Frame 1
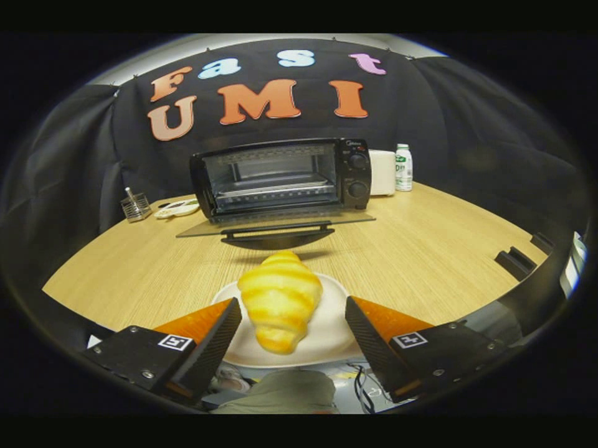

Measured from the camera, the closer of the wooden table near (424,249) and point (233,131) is the wooden table near (424,249).
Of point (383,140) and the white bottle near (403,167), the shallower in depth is the white bottle near (403,167).
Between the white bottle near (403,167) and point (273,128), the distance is 61.9 centimetres.
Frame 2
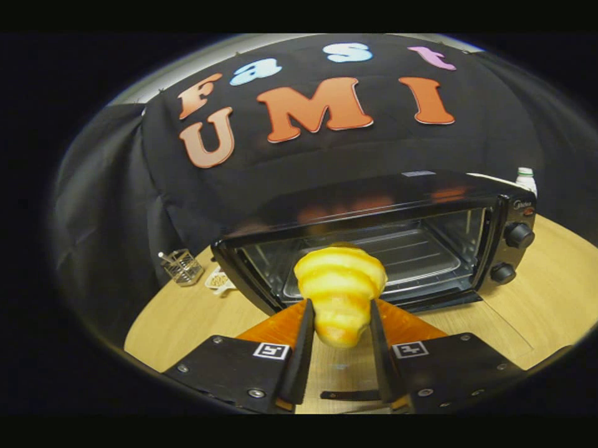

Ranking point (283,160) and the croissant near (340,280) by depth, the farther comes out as point (283,160).
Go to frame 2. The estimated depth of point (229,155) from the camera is 77.9 centimetres.
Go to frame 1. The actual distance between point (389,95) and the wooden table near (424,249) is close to 95.4 centimetres.
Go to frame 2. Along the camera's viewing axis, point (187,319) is 34.1 centimetres out.
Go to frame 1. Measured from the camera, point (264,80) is 71.9 centimetres away.
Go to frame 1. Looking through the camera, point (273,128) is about 84.5 centimetres away.
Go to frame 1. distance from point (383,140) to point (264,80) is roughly 66.5 centimetres
